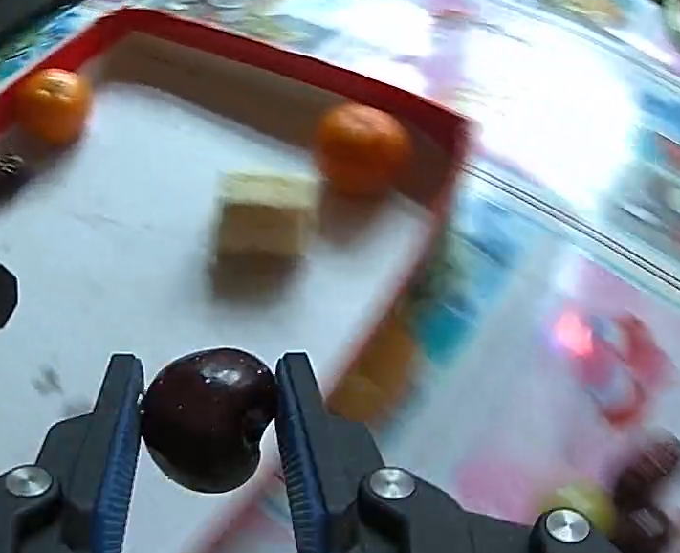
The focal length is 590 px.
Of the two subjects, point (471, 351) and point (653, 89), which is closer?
point (471, 351)

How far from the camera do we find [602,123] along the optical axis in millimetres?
273

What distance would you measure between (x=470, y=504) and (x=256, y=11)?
288 millimetres

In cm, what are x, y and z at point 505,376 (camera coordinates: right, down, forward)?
(5.9, 3.5, 20.0)

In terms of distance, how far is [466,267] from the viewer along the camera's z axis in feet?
0.736

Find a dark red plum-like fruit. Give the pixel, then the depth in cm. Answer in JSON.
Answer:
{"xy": [209, 433], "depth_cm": 10.8}

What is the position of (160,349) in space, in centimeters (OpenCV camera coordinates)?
(-6.2, 2.6, 19.8)

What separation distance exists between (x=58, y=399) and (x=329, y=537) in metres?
0.147

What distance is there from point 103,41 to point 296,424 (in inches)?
10.31

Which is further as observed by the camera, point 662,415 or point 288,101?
point 288,101

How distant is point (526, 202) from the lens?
243 mm

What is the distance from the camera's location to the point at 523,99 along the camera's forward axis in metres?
0.281

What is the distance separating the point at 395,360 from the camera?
0.666 ft

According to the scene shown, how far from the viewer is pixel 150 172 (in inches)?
9.60

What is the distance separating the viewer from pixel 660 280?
222 millimetres

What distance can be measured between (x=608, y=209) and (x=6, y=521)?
249mm

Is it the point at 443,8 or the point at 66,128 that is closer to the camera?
the point at 66,128

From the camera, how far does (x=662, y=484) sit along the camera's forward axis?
6.36 inches
